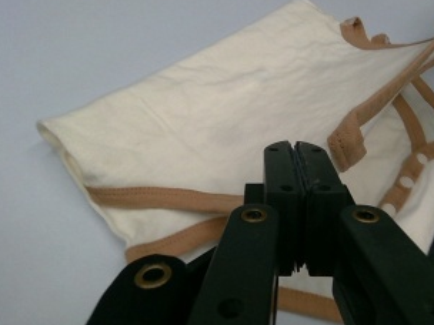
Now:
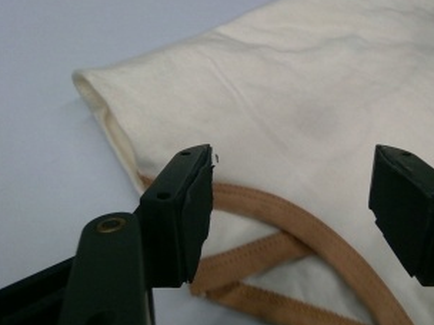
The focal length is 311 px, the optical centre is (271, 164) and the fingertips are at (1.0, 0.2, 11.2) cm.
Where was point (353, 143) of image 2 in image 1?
[253, 146]
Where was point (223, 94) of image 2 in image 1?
[151, 124]
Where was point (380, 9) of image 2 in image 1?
[283, 47]
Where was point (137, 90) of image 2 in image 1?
[82, 126]
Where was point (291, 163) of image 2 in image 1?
[205, 166]
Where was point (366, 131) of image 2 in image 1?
[263, 137]
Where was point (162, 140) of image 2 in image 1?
[101, 158]
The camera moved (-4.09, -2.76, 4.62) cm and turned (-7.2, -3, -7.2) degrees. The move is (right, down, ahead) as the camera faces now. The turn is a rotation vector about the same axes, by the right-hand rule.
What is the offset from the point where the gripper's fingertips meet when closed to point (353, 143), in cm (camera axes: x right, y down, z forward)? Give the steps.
Match in image 1: (253, 146)
Lens distortion: small
With the camera's turn undone = (253, 146) rotated by (7.2, 3, 7.2) degrees = (274, 105)
Disparity in x = 274 - 353 = -79 px
Pixels from centre = 274 - 271 = 3 px
Depth = (focal length * move right - pixels from centre * move ahead) / disparity = (311 * (-4.09) - 3 * 4.62) / (-79) = (-1271.99 - 13.86) / (-79) = -1285.85 / (-79) = 16.3 cm
Right of the camera = (x - centre x) * depth / focal length = (353 - 271) * 16.3 / 311 = 4.3 cm
Down from the camera = (y - centre y) * depth / focal length = (143 - 164) * 16.3 / 311 = -1.1 cm
Offset = (right, down, depth) - fingertips = (4.3, -1.1, 16.3) - (1.0, 0.2, 11.2) = (3.3, -1.3, 5.1) cm
Between the fingers? no
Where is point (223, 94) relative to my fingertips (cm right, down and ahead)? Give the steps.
Match in image 1: (151, 124)
Lens distortion: small
With the camera's turn undone = (151, 124) rotated by (7.2, 3, 7.2) degrees = (175, 71)
Disparity in x = 175 - 223 = -48 px
Pixels from centre = 175 - 271 = -96 px
Depth = (focal length * move right - pixels from centre * move ahead) / disparity = (311 * (-4.09) - (-96) * 4.62) / (-48) = (-1271.99 - (-443.52)) / (-48) = -828.47 / (-48) = 17.3 cm
Right of the camera = (x - centre x) * depth / focal length = (223 - 271) * 17.3 / 311 = -2.7 cm
Down from the camera = (y - centre y) * depth / focal length = (94 - 164) * 17.3 / 311 = -3.9 cm
Offset = (right, down, depth) - fingertips = (-2.7, -3.9, 17.3) - (1.0, 0.2, 11.2) = (-3.7, -4.1, 6.1) cm
Between the fingers? no
